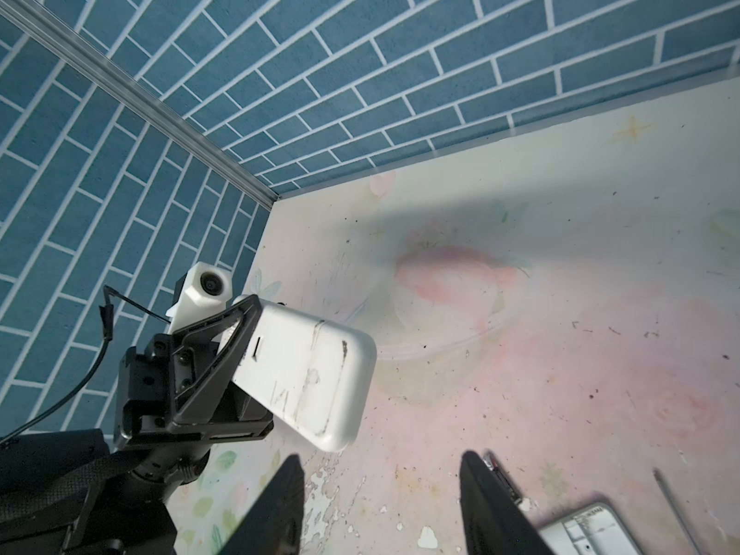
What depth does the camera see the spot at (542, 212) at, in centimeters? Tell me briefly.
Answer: Measured from the camera, the spot at (542, 212) is 36.3 centimeters away.
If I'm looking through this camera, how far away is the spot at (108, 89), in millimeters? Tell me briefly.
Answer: The camera sees the spot at (108, 89) at a depth of 557 millimeters.
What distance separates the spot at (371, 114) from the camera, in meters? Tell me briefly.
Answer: The z-distance from the camera to the spot at (371, 114) is 0.504 meters.
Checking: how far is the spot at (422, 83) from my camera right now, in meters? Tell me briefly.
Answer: Along the camera's viewing axis, the spot at (422, 83) is 0.436 meters out.
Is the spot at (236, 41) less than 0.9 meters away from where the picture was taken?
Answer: yes
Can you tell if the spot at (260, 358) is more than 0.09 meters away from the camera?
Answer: yes
